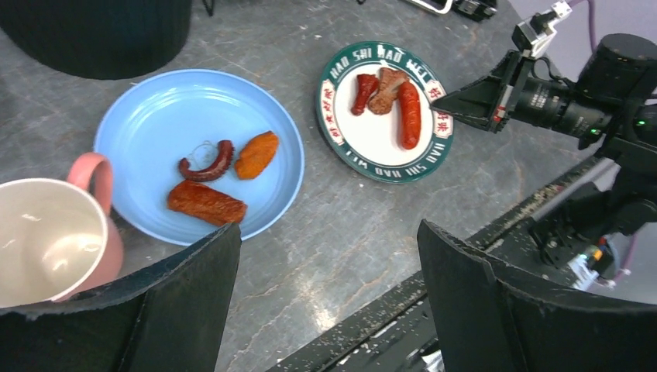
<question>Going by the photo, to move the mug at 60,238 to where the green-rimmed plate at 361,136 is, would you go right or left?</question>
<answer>right</answer>
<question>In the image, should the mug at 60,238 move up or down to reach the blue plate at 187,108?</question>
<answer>up</answer>
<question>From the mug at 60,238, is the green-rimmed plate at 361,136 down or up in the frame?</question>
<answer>up</answer>
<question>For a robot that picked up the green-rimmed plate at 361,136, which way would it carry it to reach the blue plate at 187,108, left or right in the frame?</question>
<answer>left</answer>
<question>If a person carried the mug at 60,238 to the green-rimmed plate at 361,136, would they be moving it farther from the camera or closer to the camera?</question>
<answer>farther</answer>
